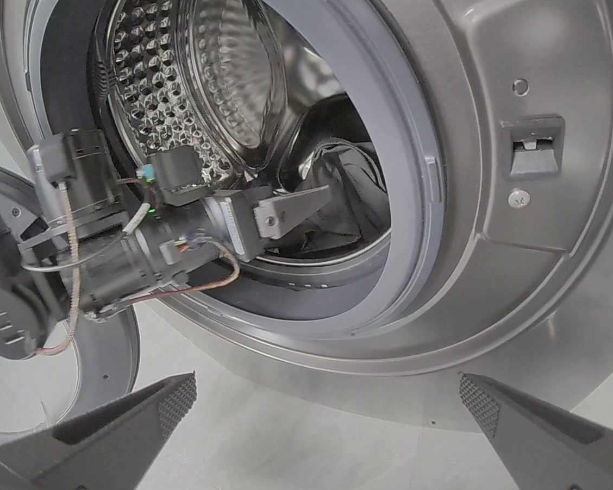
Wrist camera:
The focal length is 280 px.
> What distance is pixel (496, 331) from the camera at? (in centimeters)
14.9
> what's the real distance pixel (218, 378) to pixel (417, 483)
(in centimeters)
48.9
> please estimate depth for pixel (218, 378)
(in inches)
25.1
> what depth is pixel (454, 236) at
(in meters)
0.116
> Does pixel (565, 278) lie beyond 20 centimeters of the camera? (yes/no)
No.
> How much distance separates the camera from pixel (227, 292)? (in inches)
12.1
